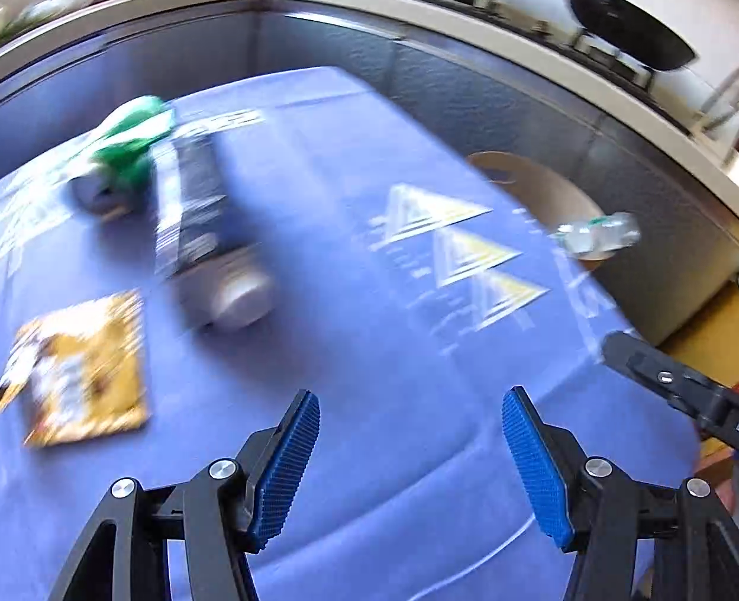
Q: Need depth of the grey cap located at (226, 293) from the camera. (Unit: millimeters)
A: It's about 158 mm away.
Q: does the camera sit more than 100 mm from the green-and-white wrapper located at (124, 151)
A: yes
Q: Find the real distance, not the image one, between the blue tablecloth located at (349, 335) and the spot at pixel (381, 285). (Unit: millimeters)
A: Roughly 41 mm.
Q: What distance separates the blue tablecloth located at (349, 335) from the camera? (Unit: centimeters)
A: Its depth is about 20.0 cm.
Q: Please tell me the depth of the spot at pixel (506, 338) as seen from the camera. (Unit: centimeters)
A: Depth: 21.9 cm.
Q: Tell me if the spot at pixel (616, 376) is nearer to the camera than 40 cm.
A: yes
